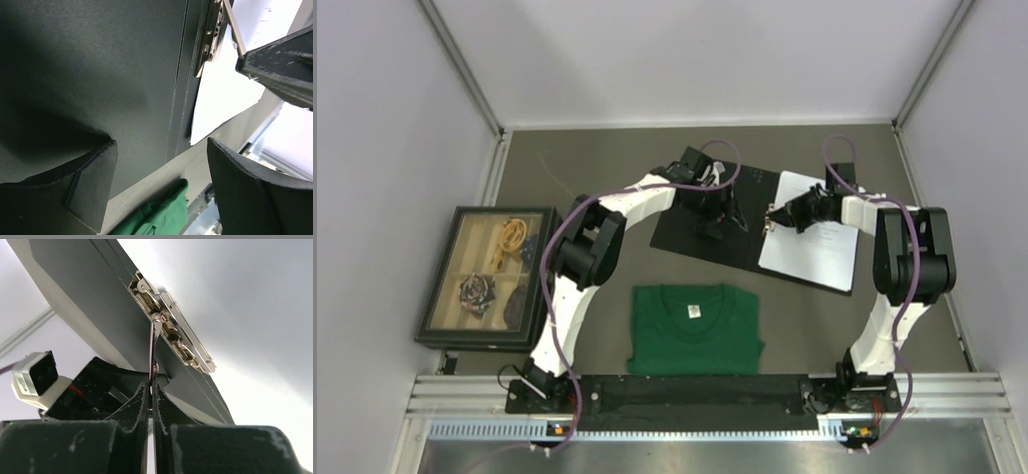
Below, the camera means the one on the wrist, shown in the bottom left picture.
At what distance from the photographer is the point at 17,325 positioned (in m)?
0.717

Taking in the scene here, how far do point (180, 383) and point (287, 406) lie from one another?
0.145m

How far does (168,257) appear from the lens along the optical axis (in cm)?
9.3

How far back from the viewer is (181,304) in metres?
0.114

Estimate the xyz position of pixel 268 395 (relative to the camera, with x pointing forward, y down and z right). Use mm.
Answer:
(121, 23, 71)

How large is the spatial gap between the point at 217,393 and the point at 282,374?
0.094 metres

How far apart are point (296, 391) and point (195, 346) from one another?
63 millimetres

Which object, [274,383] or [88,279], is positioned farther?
[88,279]

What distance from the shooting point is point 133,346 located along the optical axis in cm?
28.2

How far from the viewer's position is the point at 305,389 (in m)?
0.093

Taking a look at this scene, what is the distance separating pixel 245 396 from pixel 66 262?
8.85 inches

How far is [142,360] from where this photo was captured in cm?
31.2

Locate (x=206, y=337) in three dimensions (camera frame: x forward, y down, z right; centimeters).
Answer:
(12.2, -1.3, 3.2)

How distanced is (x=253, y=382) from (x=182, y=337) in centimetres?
5.5

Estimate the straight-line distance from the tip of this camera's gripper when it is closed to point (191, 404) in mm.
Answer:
167

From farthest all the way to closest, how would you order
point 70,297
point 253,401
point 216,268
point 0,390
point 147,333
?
point 0,390 > point 70,297 > point 147,333 > point 253,401 > point 216,268

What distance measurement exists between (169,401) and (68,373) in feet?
2.737

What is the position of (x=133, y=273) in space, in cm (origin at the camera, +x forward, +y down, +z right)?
(13.1, -5.9, -1.6)

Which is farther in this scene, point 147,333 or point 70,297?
point 70,297

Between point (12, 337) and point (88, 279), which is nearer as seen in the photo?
point (88, 279)

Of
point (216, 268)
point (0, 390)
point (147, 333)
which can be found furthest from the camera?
point (0, 390)

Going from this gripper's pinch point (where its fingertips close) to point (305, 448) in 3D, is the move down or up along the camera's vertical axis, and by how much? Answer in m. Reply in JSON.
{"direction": "down", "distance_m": 0.046}

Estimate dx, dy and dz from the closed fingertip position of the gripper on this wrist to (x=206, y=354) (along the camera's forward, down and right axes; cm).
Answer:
(-1.3, -2.3, 3.9)

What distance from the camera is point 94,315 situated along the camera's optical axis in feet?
1.000

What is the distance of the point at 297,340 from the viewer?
7.6cm

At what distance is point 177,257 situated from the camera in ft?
0.292

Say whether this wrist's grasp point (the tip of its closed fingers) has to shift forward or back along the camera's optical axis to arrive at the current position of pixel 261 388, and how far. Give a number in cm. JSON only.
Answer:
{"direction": "back", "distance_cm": 2.8}
